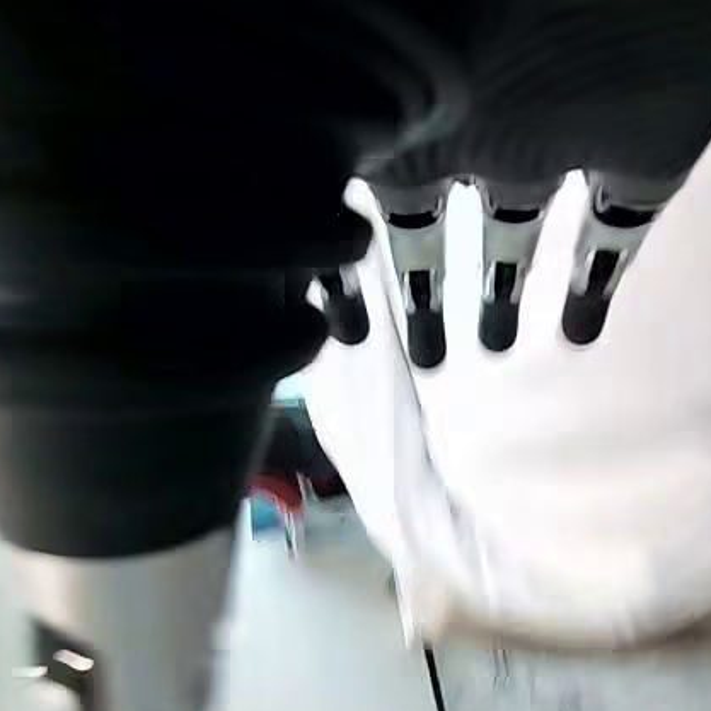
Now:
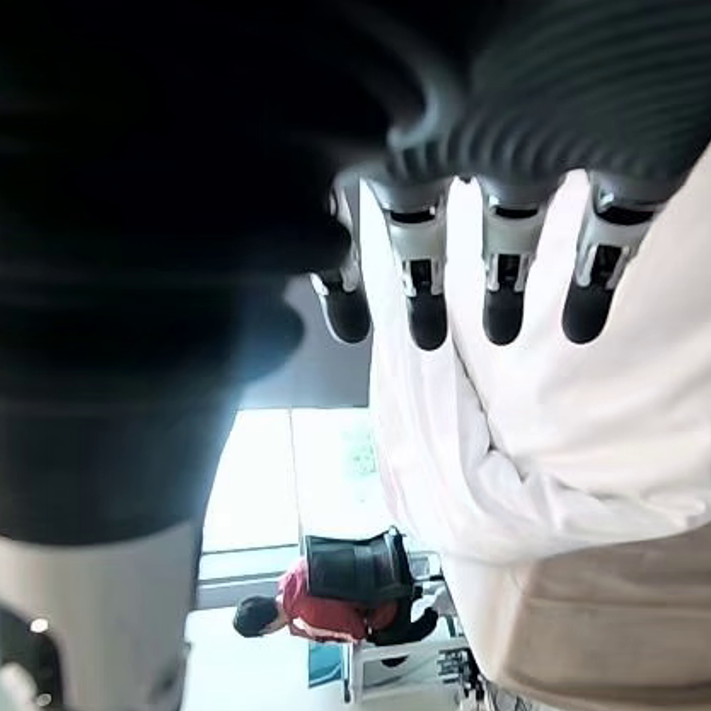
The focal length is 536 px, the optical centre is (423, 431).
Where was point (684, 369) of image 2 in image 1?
[642, 500]
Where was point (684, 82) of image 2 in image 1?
on the gripper
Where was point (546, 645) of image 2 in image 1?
[474, 625]
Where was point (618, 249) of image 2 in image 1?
on the gripper
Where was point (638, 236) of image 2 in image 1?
on the gripper
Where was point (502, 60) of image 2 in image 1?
on the gripper
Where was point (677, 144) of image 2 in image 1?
on the gripper
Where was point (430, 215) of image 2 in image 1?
on the gripper
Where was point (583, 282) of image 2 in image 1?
on the gripper
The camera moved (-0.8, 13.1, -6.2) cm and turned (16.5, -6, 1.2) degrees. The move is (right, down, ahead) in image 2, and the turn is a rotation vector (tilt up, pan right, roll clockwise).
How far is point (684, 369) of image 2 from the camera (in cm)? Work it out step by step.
Match in image 1: (642, 500)
Lens distortion: small
Without the rotation = (642, 500) rotated by (-16.5, 6, -1.2) degrees = (737, 670)
Disparity in y = 670 - 369 = 301 px
Pixels from centre = 670 - 431 = 239 px
Depth = (focal length * move down - pixels from centre * move ahead) / disparity = (536 * 13.1 - 239 * (-6.2)) / 301 = (7021.6 - (-1481.8)) / 301 = 8503.4 / 301 = 28.3 cm
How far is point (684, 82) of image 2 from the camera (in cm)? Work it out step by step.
Match in image 1: it moves with the camera, so can't triangulate
Depth: about 7.0 cm
